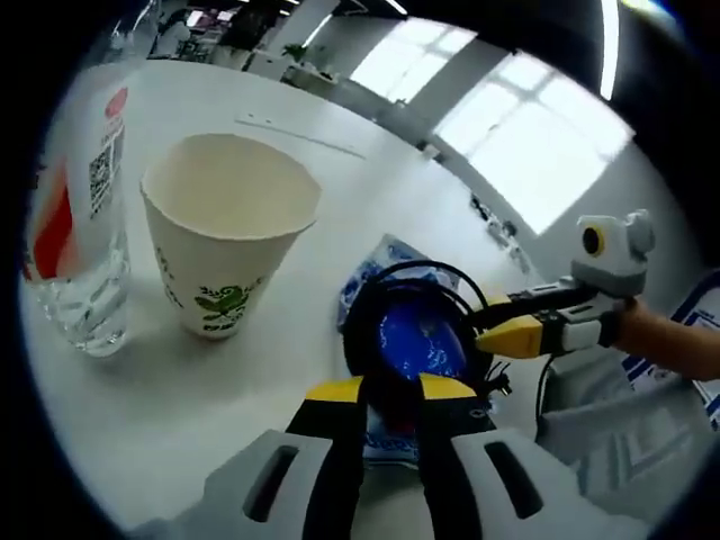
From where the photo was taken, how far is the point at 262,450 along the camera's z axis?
4.8cm

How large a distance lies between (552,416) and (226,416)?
1.248ft

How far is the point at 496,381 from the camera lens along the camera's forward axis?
149mm

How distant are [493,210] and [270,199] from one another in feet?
8.091

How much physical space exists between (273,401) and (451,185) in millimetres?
1188

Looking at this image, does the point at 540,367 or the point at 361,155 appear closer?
the point at 540,367

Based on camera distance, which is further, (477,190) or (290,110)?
(477,190)

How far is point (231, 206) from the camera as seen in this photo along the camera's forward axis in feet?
0.307

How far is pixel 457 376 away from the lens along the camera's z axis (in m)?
0.153

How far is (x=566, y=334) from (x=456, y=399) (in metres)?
0.102

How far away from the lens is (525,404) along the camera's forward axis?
9.76 inches

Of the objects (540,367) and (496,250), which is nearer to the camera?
(540,367)

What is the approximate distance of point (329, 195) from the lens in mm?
267

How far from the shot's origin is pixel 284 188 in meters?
0.095

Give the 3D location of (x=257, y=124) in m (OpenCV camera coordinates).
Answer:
(-0.197, -0.236, 0.277)

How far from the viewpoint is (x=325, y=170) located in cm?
30.7

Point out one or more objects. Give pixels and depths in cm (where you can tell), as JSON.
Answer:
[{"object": "paper cup", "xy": [225, 241], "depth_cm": 4.9}, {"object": "water bottle", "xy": [73, 225]}, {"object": "black cable coil", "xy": [411, 332]}]

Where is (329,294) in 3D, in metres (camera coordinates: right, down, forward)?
(-0.040, 0.013, 0.172)
